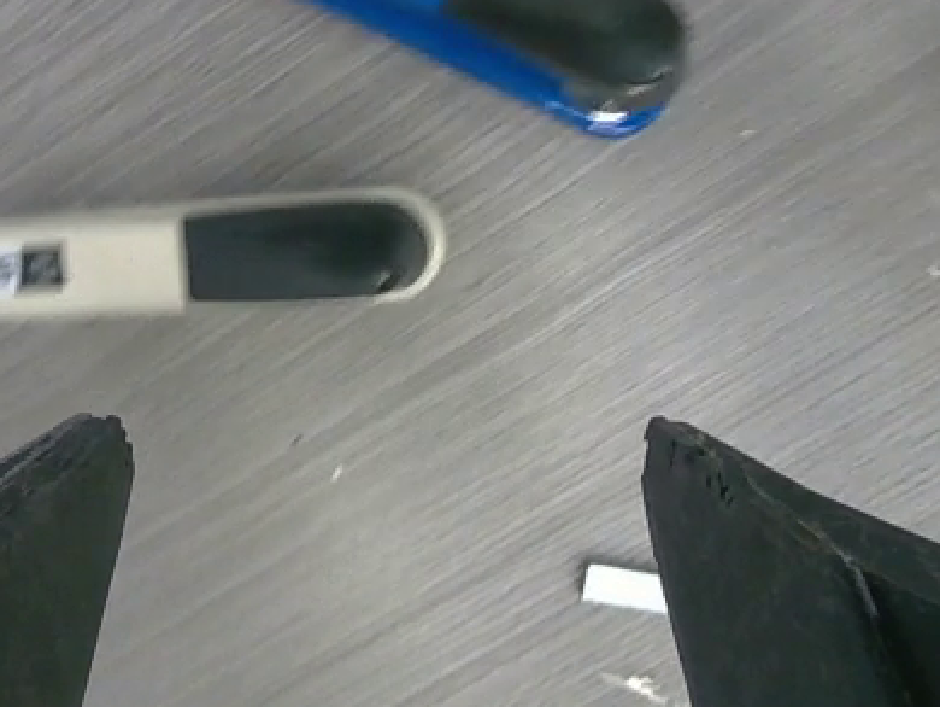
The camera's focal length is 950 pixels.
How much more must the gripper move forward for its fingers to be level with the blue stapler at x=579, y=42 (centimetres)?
12.6
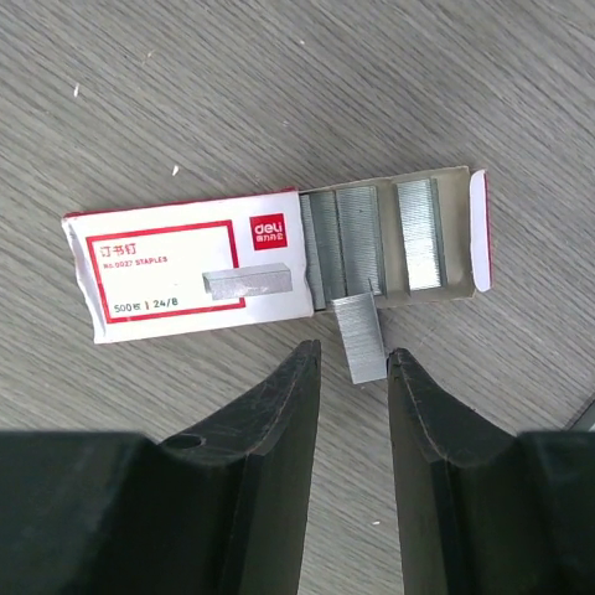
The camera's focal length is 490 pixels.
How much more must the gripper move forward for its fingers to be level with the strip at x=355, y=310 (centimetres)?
1.6
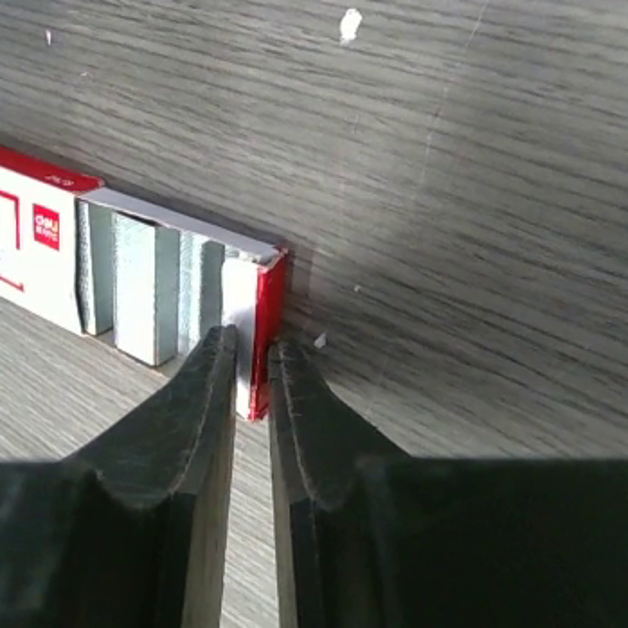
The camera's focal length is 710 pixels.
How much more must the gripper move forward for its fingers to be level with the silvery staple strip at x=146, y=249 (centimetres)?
1.9
